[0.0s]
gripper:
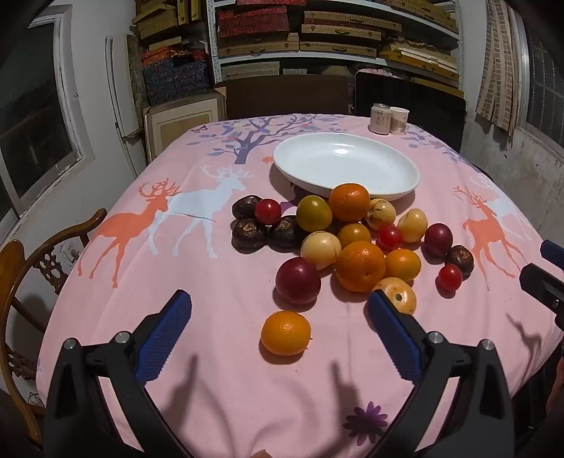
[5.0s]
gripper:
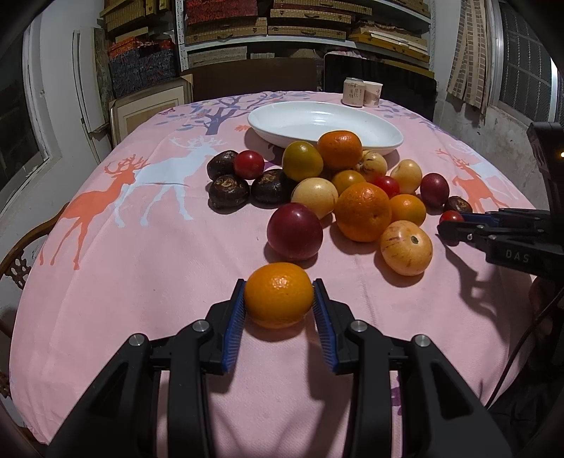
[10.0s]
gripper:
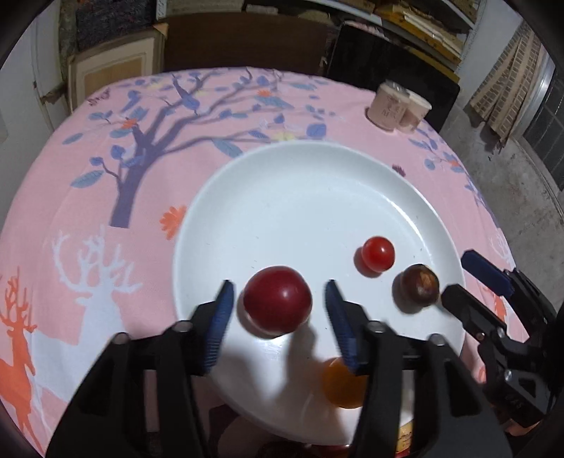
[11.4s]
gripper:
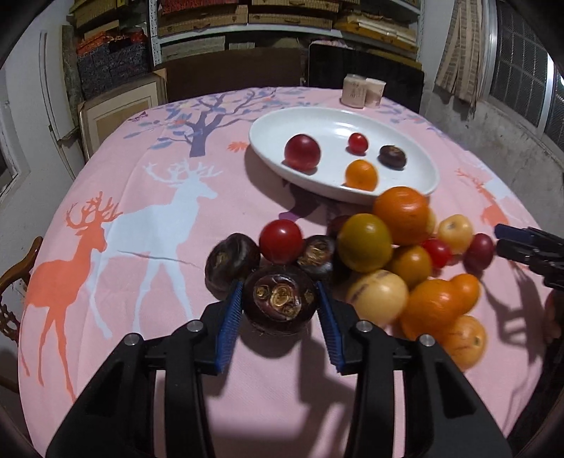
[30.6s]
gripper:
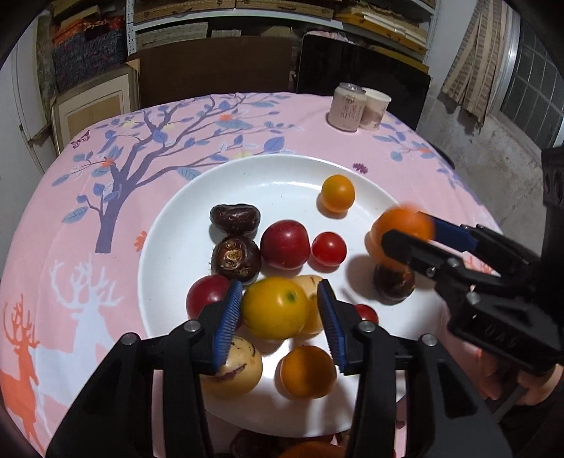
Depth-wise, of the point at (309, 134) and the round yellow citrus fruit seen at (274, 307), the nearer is the round yellow citrus fruit seen at (274, 307).
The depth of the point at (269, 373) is 12.8 cm.
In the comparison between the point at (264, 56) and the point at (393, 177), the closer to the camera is the point at (393, 177).
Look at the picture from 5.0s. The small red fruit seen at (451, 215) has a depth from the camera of 16.5 cm.
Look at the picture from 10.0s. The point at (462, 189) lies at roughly 29.8 cm from the camera.
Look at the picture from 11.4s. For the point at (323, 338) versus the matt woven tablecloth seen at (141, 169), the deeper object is the matt woven tablecloth seen at (141, 169).
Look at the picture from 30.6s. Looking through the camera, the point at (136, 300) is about 15.1 cm away.
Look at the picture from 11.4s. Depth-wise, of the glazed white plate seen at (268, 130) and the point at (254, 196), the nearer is the point at (254, 196).
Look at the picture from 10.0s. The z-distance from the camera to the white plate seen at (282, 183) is 19.6 cm.
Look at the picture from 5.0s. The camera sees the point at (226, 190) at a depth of 19.5 cm.
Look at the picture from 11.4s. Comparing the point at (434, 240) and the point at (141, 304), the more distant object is the point at (434, 240).
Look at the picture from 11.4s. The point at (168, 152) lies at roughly 28.6 cm from the camera.
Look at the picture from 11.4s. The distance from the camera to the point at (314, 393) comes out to 10.3 cm.
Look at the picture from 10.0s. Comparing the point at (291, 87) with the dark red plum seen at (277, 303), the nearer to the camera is the dark red plum seen at (277, 303).
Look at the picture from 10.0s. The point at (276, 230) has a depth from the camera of 17.8 cm.
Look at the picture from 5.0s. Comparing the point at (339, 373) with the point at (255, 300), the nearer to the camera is the point at (339, 373).
